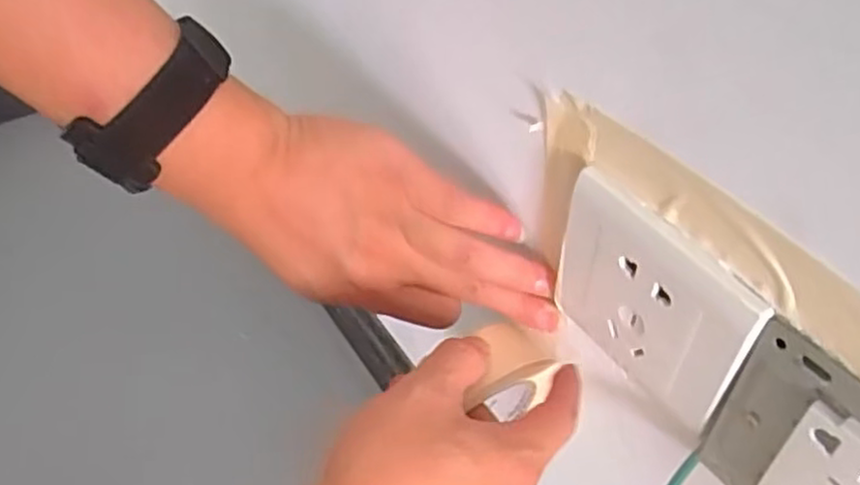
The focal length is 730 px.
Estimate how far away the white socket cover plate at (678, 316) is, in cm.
28.2
